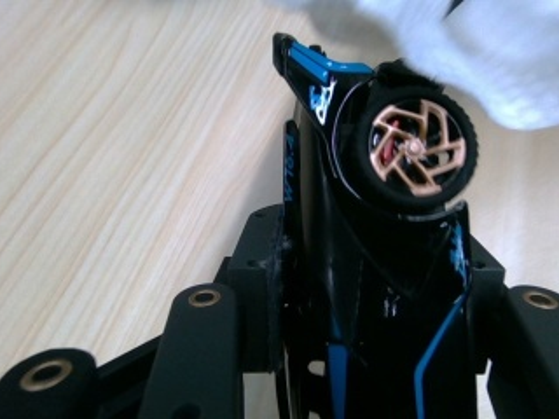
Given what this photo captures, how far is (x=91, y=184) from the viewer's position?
0.195 m

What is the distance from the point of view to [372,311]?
7.2 centimetres

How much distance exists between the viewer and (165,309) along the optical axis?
159 mm

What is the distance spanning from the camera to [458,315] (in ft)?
0.228

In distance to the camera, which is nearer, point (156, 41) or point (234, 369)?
point (234, 369)

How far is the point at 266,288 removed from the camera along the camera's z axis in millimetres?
76

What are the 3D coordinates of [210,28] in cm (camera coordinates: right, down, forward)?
(-4.2, -11.1, 23.6)

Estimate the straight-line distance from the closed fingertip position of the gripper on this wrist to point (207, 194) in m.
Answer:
0.090

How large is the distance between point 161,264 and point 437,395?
12.9 centimetres

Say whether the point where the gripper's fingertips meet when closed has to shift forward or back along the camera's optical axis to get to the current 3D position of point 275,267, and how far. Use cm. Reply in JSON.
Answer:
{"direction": "back", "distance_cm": 2.9}

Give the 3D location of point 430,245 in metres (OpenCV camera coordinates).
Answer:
(0.029, 0.007, 0.070)

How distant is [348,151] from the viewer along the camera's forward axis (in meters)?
0.073

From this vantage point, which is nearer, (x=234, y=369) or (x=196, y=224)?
(x=234, y=369)

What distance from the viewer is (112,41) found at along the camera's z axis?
0.244 m

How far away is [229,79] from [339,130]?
15.6 centimetres

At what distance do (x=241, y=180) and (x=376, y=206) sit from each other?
118 millimetres

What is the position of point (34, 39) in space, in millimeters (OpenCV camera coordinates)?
(-157, -110, 256)

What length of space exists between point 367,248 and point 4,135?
0.228m

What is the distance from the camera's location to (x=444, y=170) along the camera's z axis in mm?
68

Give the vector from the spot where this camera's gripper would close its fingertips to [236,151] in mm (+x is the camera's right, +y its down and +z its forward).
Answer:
(-41, -36, 80)

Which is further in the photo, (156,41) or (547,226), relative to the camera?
(156,41)

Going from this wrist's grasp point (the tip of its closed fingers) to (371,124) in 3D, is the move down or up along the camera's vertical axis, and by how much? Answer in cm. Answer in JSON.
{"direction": "up", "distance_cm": 2.2}

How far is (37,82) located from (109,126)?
65mm

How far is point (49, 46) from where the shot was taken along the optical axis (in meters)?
0.251

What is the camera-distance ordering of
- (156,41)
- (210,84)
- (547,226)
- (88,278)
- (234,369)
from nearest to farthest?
(234,369)
(547,226)
(88,278)
(210,84)
(156,41)

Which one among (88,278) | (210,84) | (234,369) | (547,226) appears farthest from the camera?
(210,84)

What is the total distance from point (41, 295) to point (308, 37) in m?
0.189
